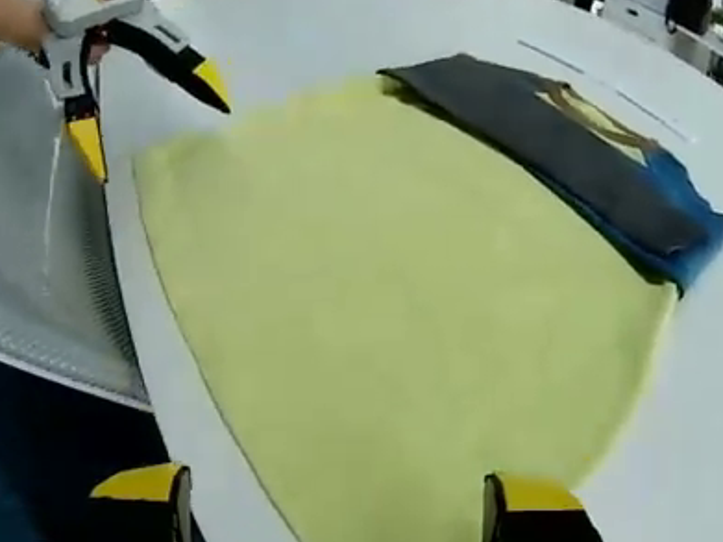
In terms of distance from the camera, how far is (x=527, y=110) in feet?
1.079

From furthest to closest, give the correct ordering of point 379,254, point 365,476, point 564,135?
point 564,135 > point 379,254 > point 365,476

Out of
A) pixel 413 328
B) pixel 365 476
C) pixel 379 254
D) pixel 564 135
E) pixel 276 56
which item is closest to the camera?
pixel 365 476

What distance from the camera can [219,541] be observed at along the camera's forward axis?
4.89 inches

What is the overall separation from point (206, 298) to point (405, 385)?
11.6cm

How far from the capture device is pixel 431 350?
0.592ft

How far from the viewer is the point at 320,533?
128 mm

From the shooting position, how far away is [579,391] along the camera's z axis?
0.534 ft

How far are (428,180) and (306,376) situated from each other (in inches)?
6.20

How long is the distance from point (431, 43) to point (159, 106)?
1.167 feet

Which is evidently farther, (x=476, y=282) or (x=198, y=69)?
(x=198, y=69)

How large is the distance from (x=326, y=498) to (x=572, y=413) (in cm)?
11.8

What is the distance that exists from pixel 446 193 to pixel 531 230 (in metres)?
0.061

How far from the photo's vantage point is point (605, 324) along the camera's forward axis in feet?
0.607

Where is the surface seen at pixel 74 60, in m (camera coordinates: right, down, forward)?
(-0.202, -0.158, 0.195)

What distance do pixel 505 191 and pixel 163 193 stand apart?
0.815ft

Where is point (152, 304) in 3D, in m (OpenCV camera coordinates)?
(-0.119, 0.018, 0.201)

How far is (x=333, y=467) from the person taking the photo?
14.6cm

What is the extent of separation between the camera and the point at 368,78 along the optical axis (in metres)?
0.371

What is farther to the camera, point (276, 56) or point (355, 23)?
point (355, 23)

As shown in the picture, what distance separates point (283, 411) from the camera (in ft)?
0.531

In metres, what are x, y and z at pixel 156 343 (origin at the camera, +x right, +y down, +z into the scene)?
(-0.109, 0.038, 0.185)

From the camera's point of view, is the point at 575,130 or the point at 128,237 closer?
the point at 128,237
